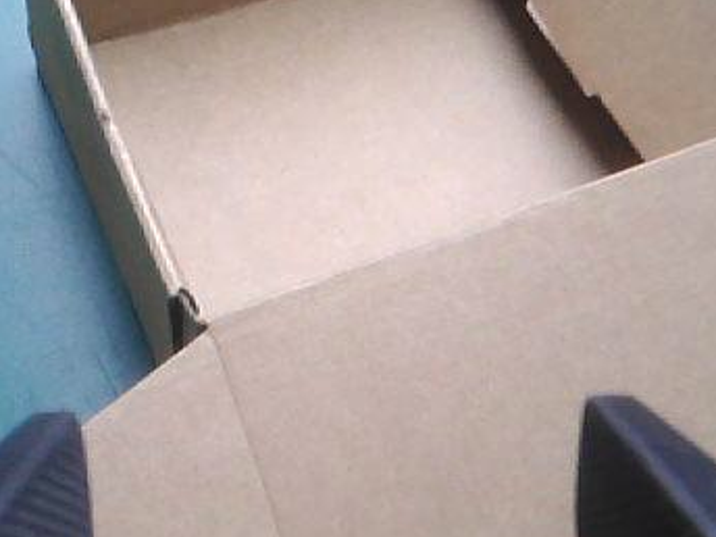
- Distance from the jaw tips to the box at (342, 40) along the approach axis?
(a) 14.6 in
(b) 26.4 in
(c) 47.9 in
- (a) 14.6 in
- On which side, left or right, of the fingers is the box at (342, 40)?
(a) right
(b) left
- (a) right
